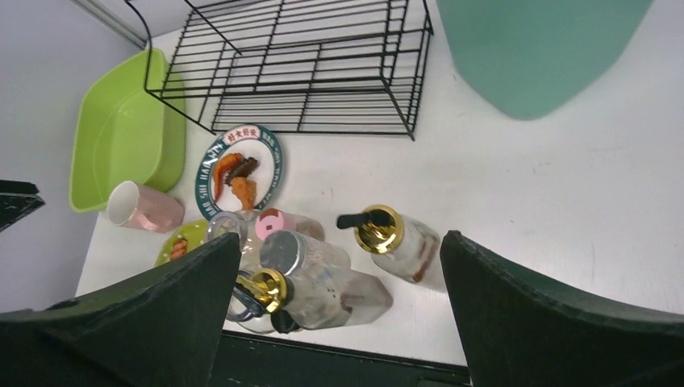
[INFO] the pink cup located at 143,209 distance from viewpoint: 60.1cm
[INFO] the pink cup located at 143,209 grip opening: 7.4cm
